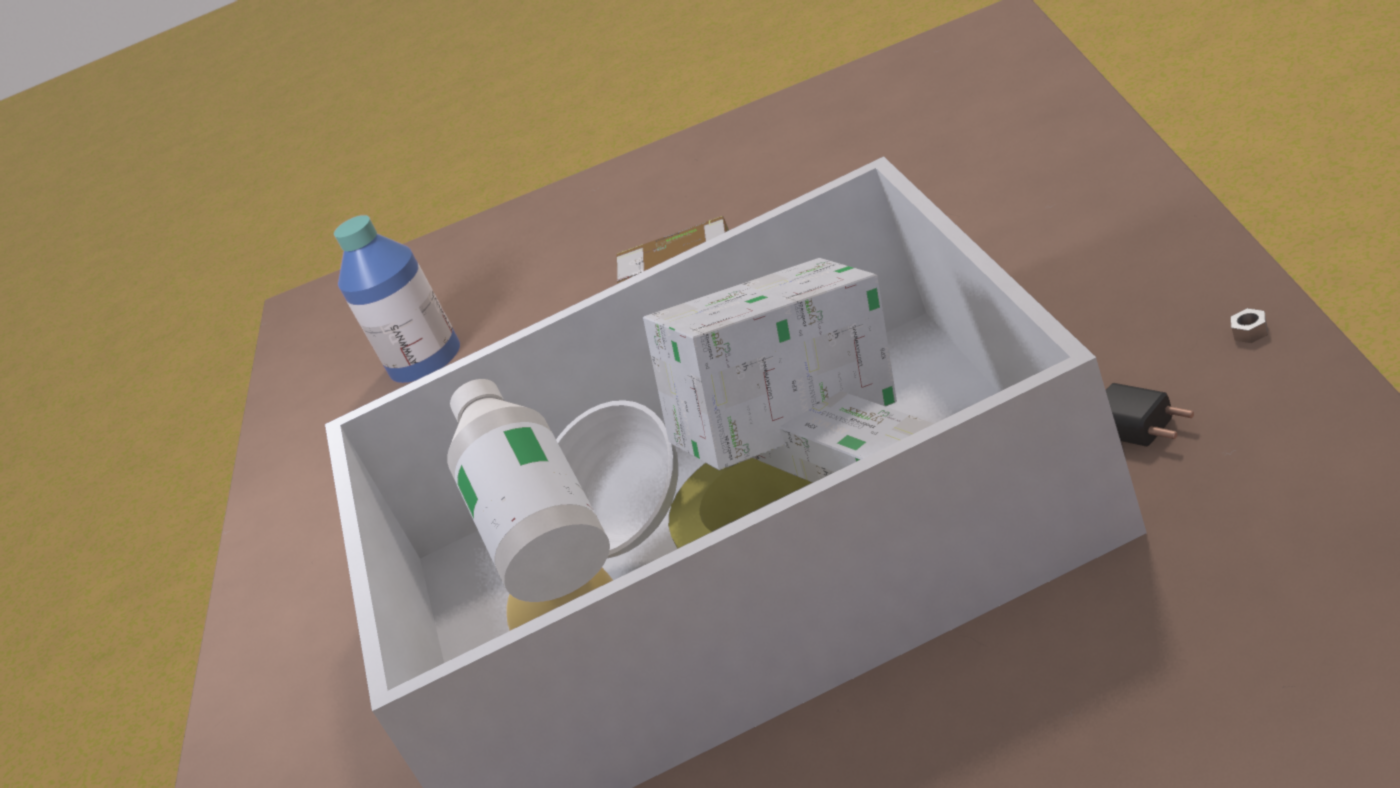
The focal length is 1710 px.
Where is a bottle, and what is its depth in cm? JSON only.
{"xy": [393, 303], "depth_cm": 132.1}
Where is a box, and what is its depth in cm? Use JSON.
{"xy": [767, 357], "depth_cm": 95.1}
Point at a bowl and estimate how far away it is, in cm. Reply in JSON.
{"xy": [623, 469], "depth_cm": 105.4}
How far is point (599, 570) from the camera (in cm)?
95.3
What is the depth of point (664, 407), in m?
0.994
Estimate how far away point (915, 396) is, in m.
1.092
